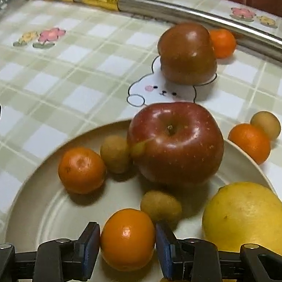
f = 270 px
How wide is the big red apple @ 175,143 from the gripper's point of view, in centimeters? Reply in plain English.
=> Width-wise, the big red apple @ 175,143 comes in at 6.1 cm.
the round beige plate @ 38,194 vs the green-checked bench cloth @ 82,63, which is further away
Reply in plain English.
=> Between the round beige plate @ 38,194 and the green-checked bench cloth @ 82,63, the greater distance from the camera belongs to the green-checked bench cloth.
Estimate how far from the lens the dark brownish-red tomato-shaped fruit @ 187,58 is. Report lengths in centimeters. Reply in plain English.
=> In this image, the depth of the dark brownish-red tomato-shaped fruit @ 187,58 is roughly 23.6 cm.
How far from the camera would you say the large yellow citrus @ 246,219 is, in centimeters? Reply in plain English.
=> The large yellow citrus @ 246,219 has a depth from the camera of 14.1 cm.
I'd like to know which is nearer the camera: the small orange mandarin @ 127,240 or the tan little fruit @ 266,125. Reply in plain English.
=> The small orange mandarin @ 127,240 and the tan little fruit @ 266,125 differ in depth, and the closer of them is the small orange mandarin.
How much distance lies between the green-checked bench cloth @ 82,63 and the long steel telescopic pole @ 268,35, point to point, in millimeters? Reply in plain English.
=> The segment joining the green-checked bench cloth @ 82,63 and the long steel telescopic pole @ 268,35 has a length of 234 mm.
